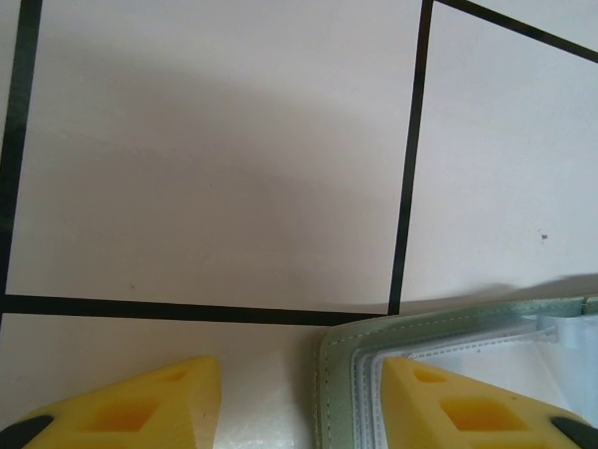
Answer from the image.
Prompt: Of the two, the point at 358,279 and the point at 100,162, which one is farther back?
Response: The point at 358,279.

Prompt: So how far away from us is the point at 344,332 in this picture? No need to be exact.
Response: 105 millimeters.

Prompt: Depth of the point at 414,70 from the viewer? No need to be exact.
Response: 118 millimeters.

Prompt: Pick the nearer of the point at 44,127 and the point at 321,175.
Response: The point at 44,127.

